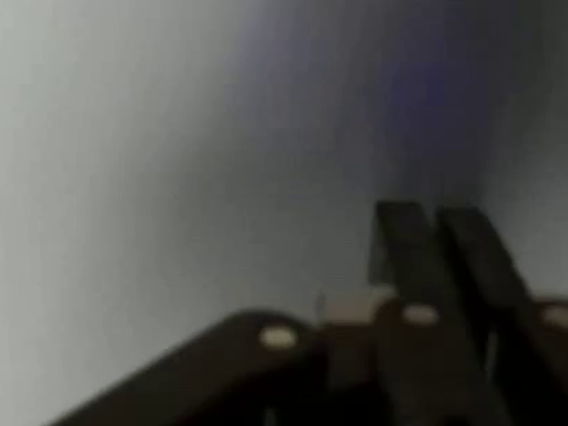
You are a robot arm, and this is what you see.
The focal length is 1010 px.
the spot at pixel 211,65 z distance from camera: 19 cm
depth of the spot at pixel 450,371: 11 cm
more distant of the spot at pixel 310,98 / the spot at pixel 423,408: the spot at pixel 310,98
depth to the spot at pixel 306,102: 19 cm
the spot at pixel 142,338 distance to camera: 18 cm
